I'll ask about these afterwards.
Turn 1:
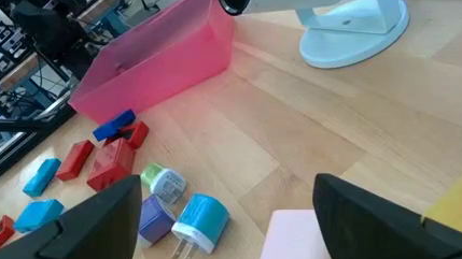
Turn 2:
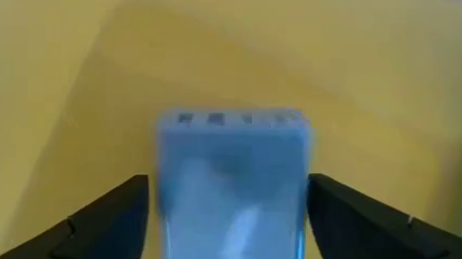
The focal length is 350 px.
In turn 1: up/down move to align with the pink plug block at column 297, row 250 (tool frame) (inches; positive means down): 2.9
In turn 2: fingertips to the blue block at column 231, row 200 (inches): 0.6
